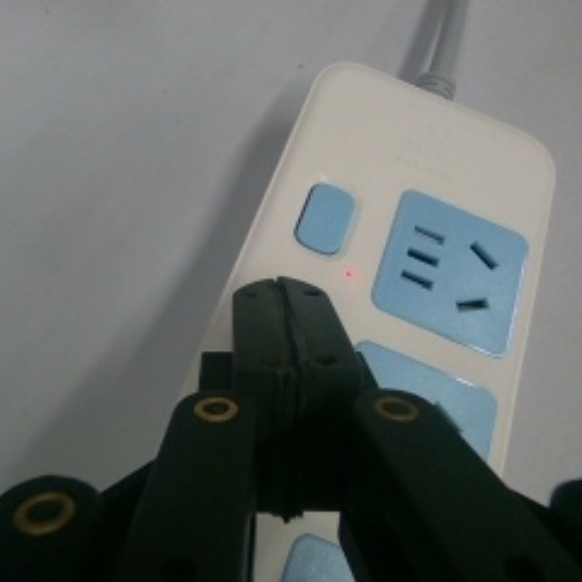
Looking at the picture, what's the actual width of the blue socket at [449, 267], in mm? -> 34
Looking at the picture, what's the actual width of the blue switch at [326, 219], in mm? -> 12
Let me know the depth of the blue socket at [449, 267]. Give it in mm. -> 127
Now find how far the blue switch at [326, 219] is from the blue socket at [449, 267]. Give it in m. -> 0.032
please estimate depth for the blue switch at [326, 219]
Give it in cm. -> 12.8
